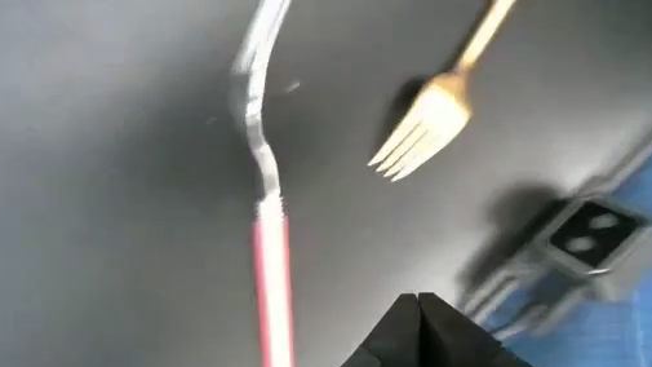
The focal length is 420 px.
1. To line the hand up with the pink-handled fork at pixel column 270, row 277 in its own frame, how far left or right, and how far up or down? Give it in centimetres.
left 6 centimetres, then down 3 centimetres
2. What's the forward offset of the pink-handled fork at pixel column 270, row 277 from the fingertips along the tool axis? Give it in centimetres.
8 centimetres
